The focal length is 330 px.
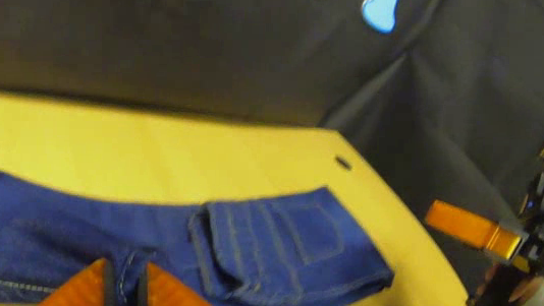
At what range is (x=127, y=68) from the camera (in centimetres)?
41.6

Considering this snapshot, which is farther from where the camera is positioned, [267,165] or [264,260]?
[267,165]

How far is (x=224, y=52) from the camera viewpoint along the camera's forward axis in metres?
0.497

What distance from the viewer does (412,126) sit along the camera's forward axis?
104.0cm

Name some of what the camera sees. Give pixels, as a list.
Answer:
- jeans [53, 240]

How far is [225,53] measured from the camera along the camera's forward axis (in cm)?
50.0

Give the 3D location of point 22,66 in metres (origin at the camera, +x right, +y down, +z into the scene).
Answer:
(-0.307, -0.129, 0.310)

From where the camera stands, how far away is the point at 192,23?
41.8cm

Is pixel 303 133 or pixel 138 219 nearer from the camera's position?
pixel 138 219

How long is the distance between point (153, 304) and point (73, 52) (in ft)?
1.260

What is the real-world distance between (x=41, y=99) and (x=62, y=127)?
7.4 cm

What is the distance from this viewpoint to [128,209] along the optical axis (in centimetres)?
31.0

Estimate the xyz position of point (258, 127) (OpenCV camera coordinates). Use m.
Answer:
(-0.028, -0.059, 0.679)

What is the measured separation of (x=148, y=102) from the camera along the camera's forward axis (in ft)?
1.620

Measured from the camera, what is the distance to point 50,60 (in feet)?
1.080

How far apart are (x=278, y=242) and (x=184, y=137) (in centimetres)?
24.6

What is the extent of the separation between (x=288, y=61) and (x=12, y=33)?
18.43 inches
